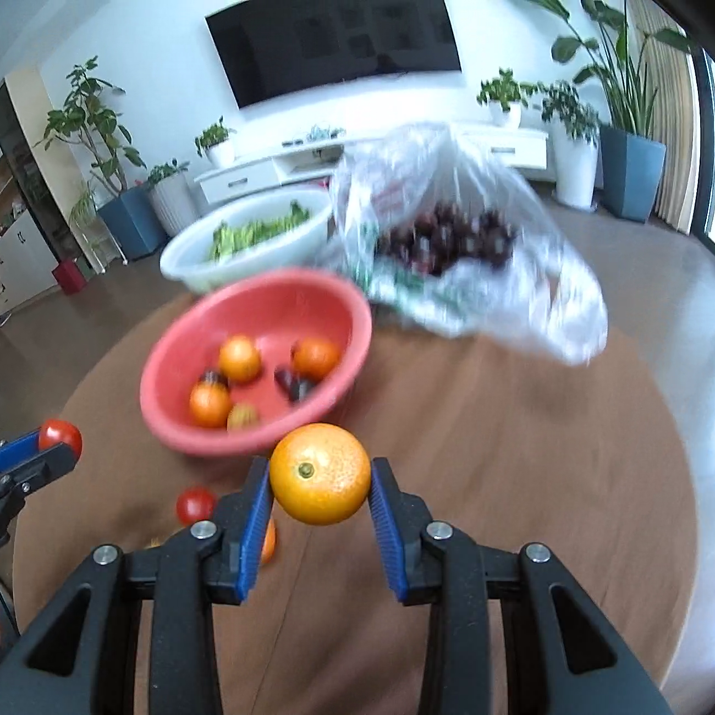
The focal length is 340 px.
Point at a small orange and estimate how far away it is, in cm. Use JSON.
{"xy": [319, 467], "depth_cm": 10.3}
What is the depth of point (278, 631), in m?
0.163
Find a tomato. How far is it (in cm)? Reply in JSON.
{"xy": [54, 430], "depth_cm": 15.7}
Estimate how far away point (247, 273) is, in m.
0.334
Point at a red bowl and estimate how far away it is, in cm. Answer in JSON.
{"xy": [277, 308], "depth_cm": 32.9}
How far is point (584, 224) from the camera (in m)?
1.192
